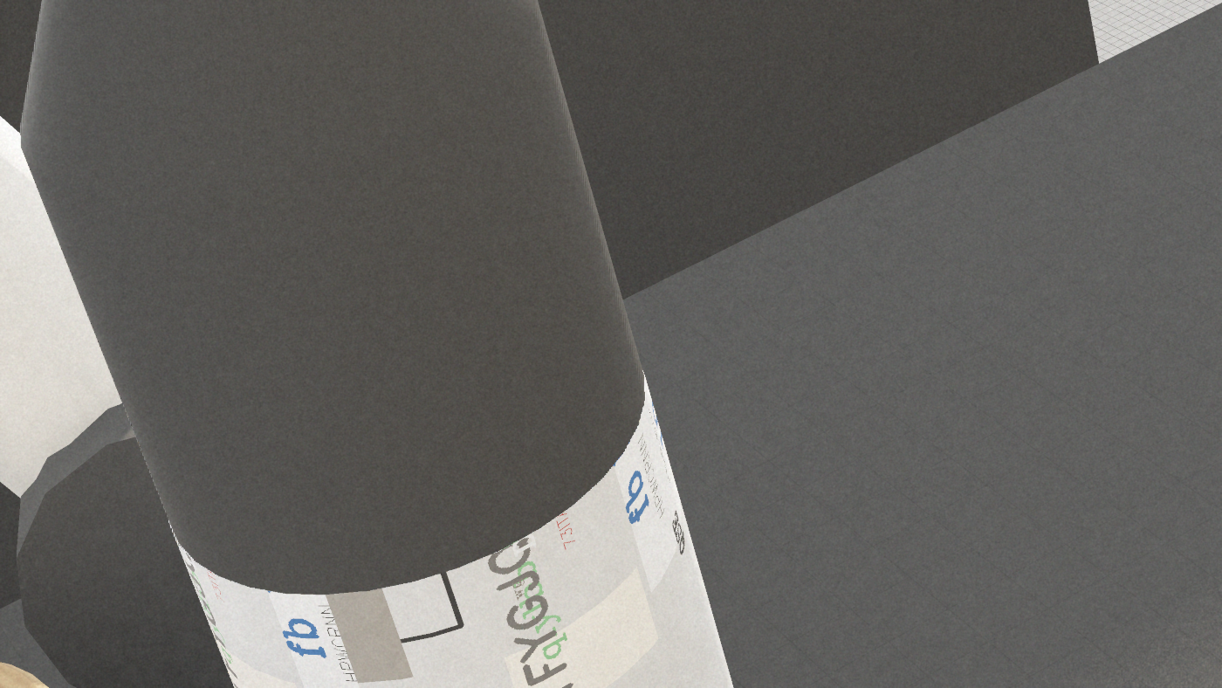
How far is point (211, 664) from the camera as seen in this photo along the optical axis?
0.614m

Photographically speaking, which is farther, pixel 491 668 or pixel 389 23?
pixel 491 668

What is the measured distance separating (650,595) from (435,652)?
0.043 meters

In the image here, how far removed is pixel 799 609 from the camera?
28.67 inches

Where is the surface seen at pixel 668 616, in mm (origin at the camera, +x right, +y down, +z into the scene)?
(10, 48, 539)

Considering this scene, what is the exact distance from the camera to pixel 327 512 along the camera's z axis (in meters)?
0.497

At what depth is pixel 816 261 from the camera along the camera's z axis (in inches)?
33.80

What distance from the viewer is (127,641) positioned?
608mm

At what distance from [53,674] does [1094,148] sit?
32.8 cm

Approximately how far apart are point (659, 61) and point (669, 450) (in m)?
0.480

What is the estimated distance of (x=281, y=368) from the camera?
482mm

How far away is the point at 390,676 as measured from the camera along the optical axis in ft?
1.690

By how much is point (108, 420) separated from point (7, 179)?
0.050 metres

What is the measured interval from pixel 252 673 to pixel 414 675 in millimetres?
34

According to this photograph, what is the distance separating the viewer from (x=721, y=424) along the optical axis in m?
0.802

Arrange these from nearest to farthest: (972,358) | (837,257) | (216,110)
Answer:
(216,110), (972,358), (837,257)

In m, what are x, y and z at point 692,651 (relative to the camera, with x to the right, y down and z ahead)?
(0.015, 0.055, 0.548)

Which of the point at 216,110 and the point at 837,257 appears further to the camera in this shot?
the point at 837,257

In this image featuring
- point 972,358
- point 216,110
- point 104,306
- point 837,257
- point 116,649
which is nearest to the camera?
point 216,110

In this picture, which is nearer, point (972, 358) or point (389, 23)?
point (389, 23)

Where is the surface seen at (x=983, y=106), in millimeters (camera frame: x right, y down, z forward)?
(164, -104, 1343)

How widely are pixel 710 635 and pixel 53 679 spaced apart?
0.274 metres

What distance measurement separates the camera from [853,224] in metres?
0.870
